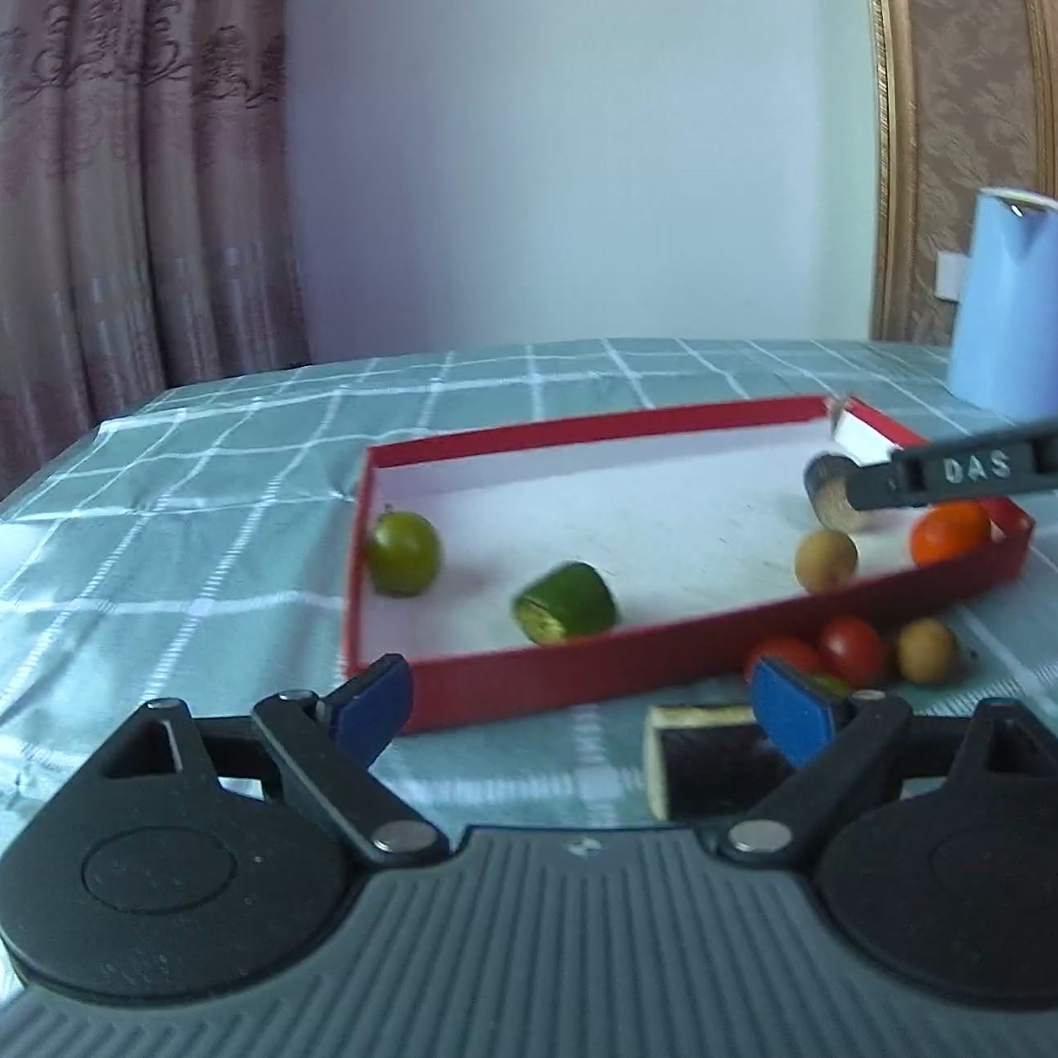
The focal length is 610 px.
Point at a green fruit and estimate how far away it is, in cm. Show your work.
Position in the image: (404, 548)
Edges: (403, 511), (403, 596)
Size in pixels = 596 - 511 = 85 px
Real size ≈ 3.7 cm
Distance from the camera = focal length × real size / size in pixels = 610 × 3.7 / 85 = 26.6 cm
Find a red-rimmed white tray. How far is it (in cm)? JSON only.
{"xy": [688, 509], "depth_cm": 32.8}
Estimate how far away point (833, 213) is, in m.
1.005
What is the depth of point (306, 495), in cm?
35.4
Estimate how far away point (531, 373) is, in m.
0.575
